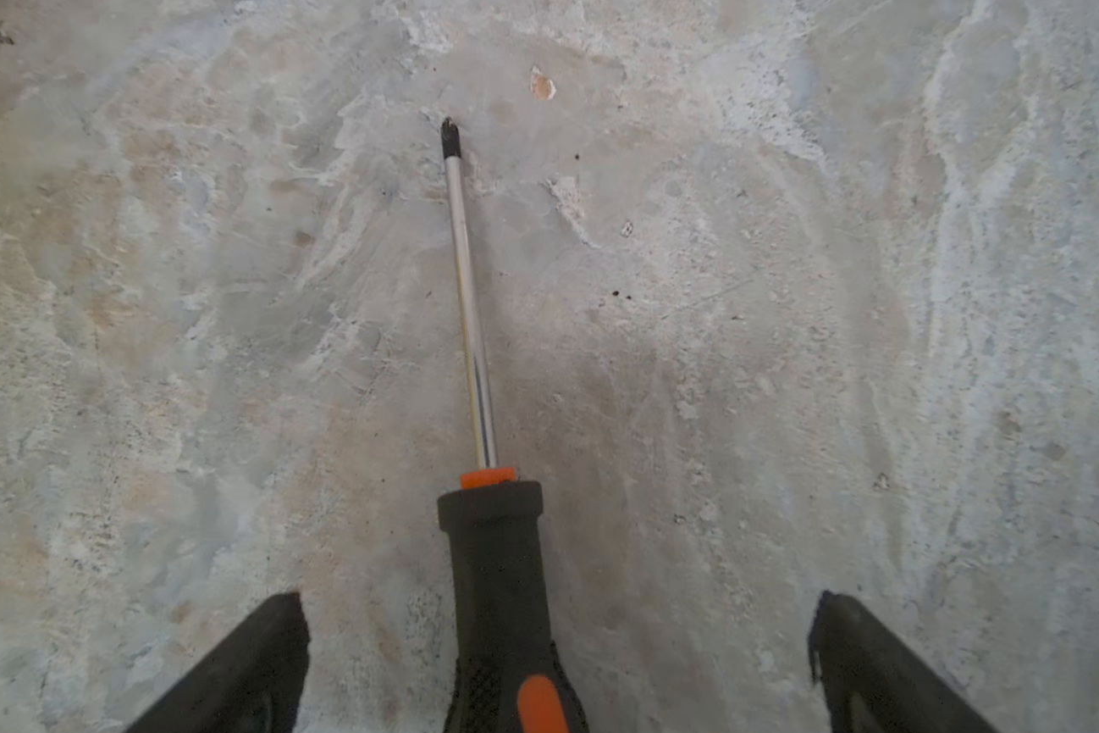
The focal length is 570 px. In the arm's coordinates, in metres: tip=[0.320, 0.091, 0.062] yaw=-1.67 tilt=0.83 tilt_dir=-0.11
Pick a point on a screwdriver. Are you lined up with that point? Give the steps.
Screwdriver: at (515, 724)
Going straight down, the gripper lands at: (551, 596)
Gap right in the picture ≈ -0.007 m
Gap up in the picture ≈ -0.020 m
Picture right, in the arm's axes = (cos(yaw), sin(yaw)) = (cos(-1.67), sin(-1.67)) = (-0.099, -0.995)
Picture up, in the arm's axes = (-sin(yaw), cos(yaw)) = (0.995, -0.099)
Move = gap right × picture right + gap up × picture up = -0.007 × (-0.099, -0.995) + (-0.020) × (0.995, -0.099) = (-0.019, 0.009) m
Goal = tip + move = (0.320, 0.091) + (-0.019, 0.009) = (0.301, 0.100) m
Distance to move = √((-0.019)² + 0.009²) = 0.021 m
Lined up (within 0.02 m)? 0.021 ≥ 0.02, so no
